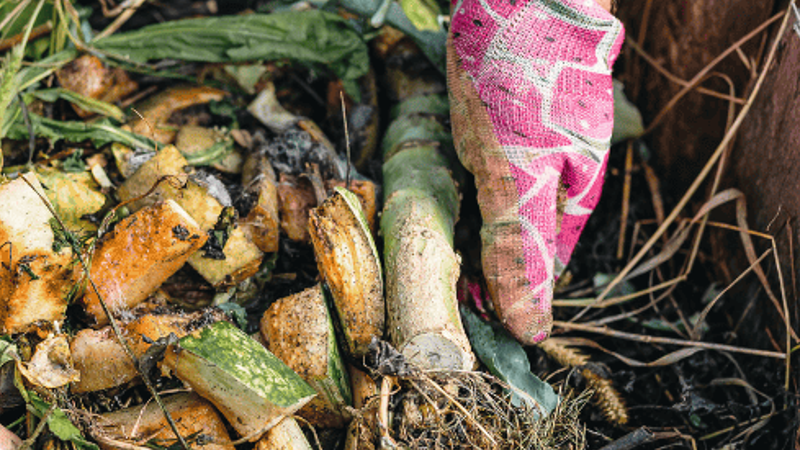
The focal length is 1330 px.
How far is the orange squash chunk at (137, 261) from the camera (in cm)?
54.3
